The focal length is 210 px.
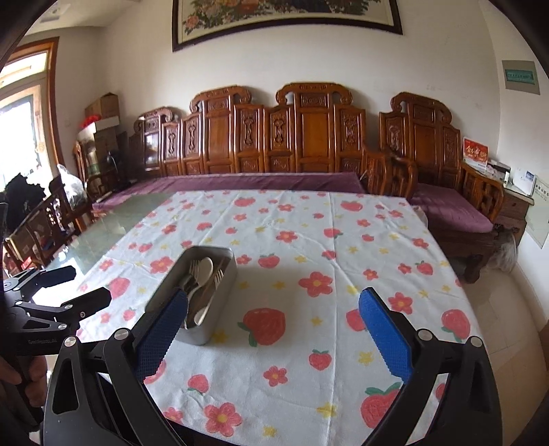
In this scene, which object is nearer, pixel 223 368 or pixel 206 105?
pixel 223 368

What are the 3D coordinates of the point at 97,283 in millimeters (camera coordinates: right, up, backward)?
(-485, -144, -419)

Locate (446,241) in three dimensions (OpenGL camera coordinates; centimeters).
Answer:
(84.7, -4.8, -77.4)

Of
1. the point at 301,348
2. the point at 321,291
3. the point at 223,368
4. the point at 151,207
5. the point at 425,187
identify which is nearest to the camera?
the point at 223,368

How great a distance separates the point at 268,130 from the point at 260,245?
3.613ft

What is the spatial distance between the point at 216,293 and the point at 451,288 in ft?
1.654

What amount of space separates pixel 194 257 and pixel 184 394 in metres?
0.304

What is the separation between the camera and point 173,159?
1.577 meters

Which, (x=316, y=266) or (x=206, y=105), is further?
(x=206, y=105)

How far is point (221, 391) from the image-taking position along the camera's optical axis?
0.774 ft

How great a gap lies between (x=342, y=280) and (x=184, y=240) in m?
0.440

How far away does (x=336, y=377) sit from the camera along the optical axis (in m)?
0.247

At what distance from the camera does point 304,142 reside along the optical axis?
132.8 centimetres

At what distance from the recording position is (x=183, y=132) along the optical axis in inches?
58.67

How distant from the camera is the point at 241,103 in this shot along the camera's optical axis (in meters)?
1.317

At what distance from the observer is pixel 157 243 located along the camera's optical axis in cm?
57.0

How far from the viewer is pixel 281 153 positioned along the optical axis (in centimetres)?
138.3
